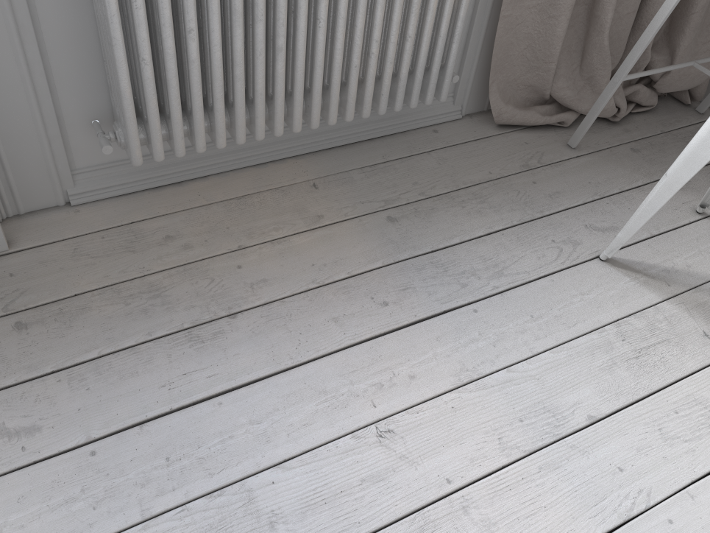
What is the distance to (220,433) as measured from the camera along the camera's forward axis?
1.15 metres

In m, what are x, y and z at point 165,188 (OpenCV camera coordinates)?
(-0.46, -0.19, 1.60)

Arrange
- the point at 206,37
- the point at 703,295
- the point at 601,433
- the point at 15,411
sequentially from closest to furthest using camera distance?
the point at 15,411, the point at 601,433, the point at 206,37, the point at 703,295

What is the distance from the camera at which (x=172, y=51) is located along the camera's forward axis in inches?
50.4

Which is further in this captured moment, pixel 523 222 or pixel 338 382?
pixel 523 222

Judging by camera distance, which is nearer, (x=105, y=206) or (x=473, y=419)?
(x=473, y=419)

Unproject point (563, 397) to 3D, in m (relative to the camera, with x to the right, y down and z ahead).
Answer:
(0.41, 0.26, 1.28)

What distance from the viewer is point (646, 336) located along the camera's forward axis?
1.42 m

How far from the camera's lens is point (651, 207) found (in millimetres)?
1429

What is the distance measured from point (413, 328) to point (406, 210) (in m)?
0.38

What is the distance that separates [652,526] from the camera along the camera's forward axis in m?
1.11

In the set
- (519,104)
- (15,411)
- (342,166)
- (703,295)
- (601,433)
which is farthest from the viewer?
(519,104)

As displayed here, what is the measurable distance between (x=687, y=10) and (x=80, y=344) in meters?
1.81

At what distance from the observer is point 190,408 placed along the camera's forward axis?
3.86 ft

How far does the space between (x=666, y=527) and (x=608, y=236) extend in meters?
0.75

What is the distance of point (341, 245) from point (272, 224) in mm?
172

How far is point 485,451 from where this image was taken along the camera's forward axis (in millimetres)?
1176

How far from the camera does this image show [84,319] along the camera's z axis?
1.29m

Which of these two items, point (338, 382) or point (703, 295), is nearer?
point (338, 382)

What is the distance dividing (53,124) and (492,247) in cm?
102

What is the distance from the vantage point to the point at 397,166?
1759 millimetres

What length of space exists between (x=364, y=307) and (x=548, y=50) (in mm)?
945

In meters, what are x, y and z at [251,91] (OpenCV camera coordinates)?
(-0.23, -0.39, 1.48)
